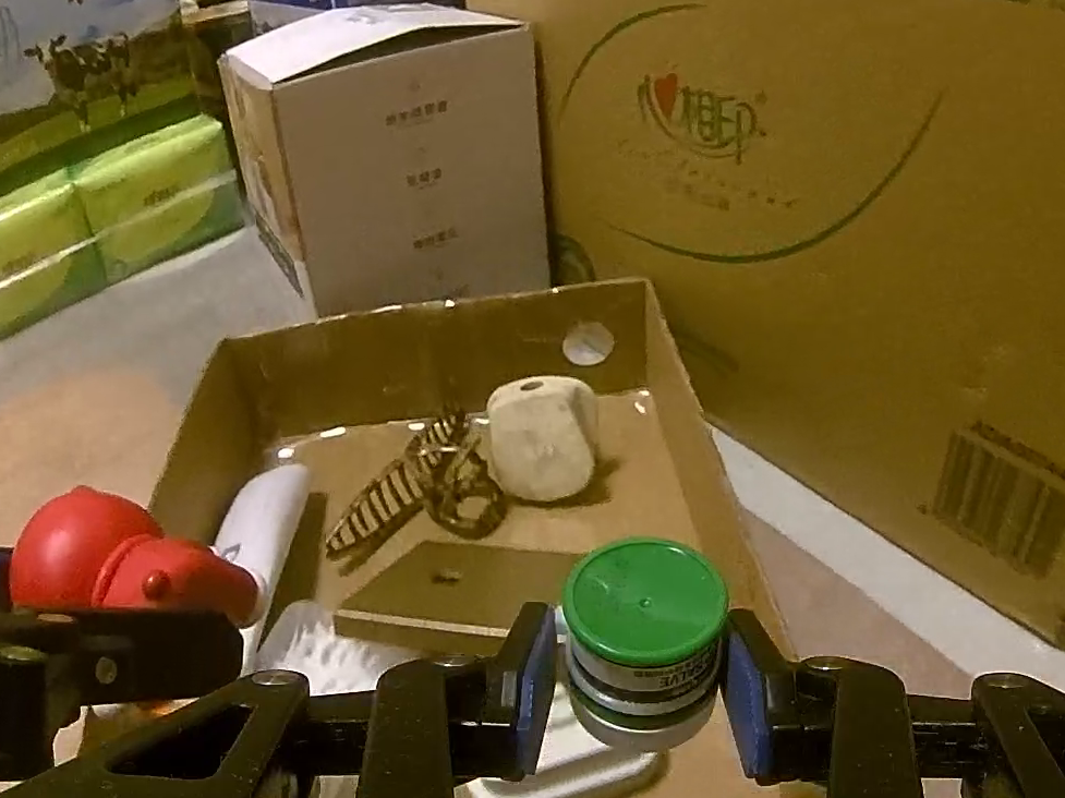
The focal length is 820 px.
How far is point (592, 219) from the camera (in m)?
0.40
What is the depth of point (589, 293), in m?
0.38
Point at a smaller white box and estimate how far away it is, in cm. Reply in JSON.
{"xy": [382, 128], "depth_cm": 34.4}
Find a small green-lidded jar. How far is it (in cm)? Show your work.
Location: (642, 604)
Edge pixels: (644, 539), (644, 749)
Apparent span = 749 − 539 = 210 px
Real span ≈ 3.6 cm
Distance from the camera = focal length × real span / apparent span = 820 × 3.6 / 210 = 14.1 cm
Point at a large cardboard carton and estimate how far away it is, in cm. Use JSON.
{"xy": [927, 4], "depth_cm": 21.2}
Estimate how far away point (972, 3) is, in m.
0.20
